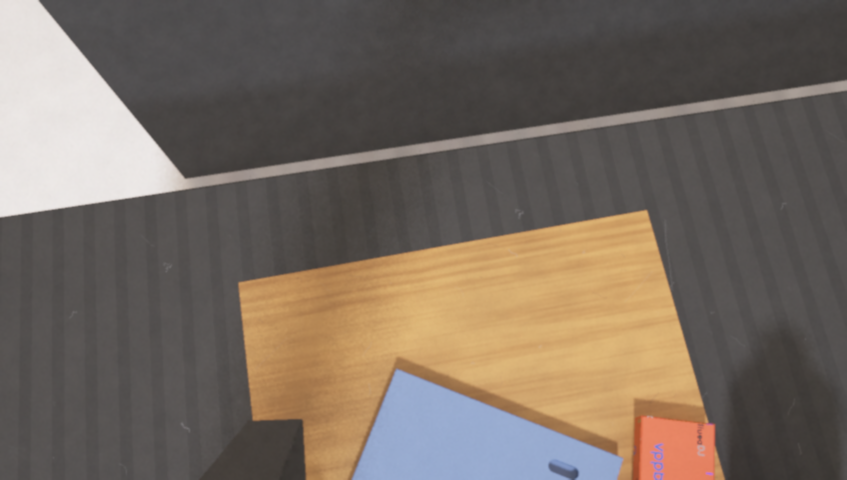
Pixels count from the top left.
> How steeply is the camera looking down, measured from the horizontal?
around 72°
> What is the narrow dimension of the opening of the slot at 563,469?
around 0.8 cm
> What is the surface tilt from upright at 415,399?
around 90°
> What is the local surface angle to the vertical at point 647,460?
around 90°
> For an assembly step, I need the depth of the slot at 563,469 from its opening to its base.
around 0.8 cm
